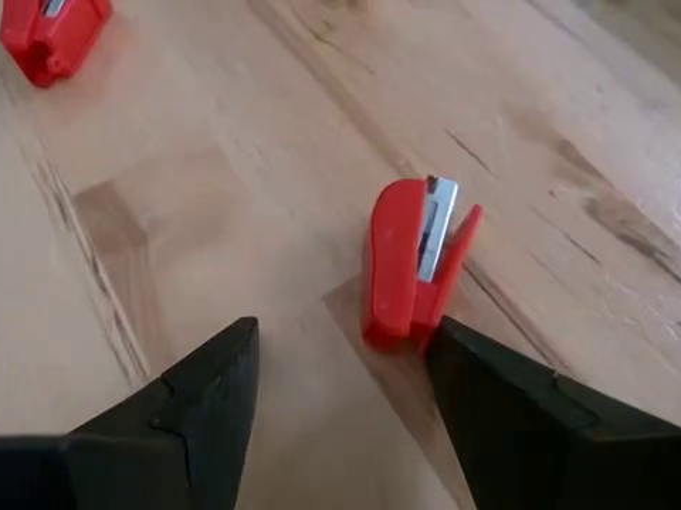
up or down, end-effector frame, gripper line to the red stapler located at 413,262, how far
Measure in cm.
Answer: Up 1.9 cm
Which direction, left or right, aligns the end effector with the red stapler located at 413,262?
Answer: Right
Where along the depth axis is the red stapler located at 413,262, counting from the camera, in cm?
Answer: Roughly 10.1 cm
